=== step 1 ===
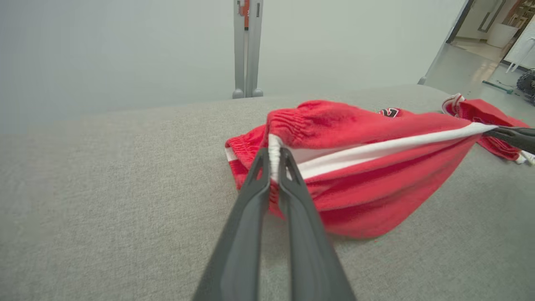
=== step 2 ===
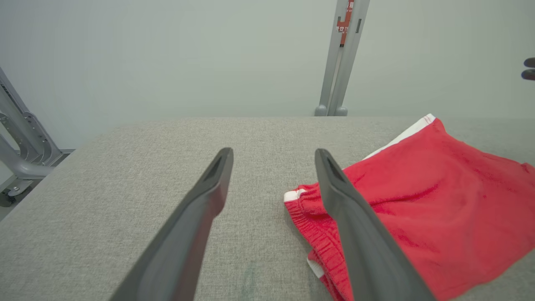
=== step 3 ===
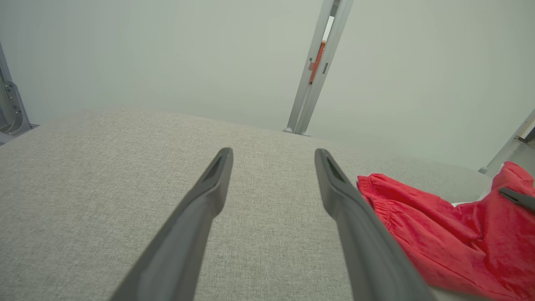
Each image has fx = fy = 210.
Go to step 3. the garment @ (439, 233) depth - 22.4 centimeters.
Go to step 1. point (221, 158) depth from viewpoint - 26.5 centimeters.
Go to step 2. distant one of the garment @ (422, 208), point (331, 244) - The garment @ (422, 208).
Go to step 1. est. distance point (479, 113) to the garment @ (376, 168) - 40.1 centimeters.
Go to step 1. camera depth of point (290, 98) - 43.4 centimeters.
